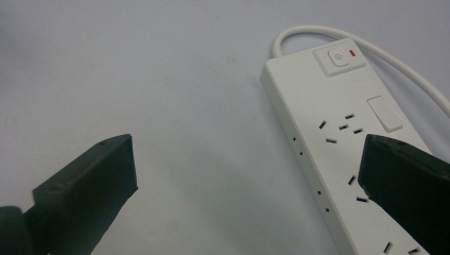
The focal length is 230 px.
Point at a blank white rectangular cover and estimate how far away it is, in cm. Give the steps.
Position in the image: (384, 113)
Opposite edges: (374, 96), (396, 129)
Size in pixels = sqrt((396 - 374)**2 + (129 - 96)**2) = 40 px
Actual size ~ 2.9 cm
Depth = focal length * actual size / size in pixels = 230 * 2.9 / 40 = 16.7 cm
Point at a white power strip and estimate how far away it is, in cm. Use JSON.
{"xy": [340, 138], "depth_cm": 16.8}
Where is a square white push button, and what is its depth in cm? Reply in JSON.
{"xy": [338, 57], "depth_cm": 19.3}
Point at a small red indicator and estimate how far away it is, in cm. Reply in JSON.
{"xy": [351, 52], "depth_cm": 19.6}
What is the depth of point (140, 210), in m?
0.17
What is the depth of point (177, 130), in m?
0.20
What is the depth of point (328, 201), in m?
0.15
